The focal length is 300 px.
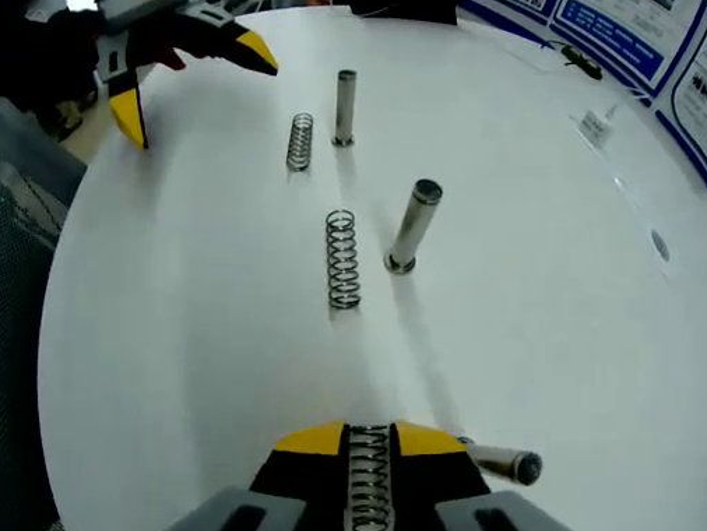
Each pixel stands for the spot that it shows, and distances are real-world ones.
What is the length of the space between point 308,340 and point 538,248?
15.8cm

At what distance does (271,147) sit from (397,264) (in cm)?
12.8

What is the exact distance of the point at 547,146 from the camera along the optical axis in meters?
0.237

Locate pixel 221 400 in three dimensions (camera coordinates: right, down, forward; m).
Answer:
(-0.063, 0.061, 0.117)

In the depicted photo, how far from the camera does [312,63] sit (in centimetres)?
27.7

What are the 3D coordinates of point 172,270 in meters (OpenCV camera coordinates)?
(-0.104, 0.001, 0.147)

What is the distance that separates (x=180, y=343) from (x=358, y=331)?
0.300 feet

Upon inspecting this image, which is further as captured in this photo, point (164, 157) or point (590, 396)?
point (164, 157)

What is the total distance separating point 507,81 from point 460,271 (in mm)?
339

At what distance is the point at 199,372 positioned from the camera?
0.122 meters

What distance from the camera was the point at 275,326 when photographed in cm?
13.6

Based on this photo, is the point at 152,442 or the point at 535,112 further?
the point at 535,112

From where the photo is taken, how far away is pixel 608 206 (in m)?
0.207

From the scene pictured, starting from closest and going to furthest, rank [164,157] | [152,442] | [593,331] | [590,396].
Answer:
[152,442] < [590,396] < [593,331] < [164,157]

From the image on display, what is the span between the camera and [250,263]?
0.152 meters

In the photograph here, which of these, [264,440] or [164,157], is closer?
[264,440]

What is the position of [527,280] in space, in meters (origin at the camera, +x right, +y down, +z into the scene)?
(0.106, 0.008, 0.158)

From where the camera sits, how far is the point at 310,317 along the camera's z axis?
0.140 meters

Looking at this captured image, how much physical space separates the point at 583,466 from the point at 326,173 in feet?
0.813

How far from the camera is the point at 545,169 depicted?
215mm

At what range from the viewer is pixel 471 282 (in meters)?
0.154

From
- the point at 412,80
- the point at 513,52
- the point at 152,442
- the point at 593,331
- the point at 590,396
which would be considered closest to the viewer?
the point at 152,442
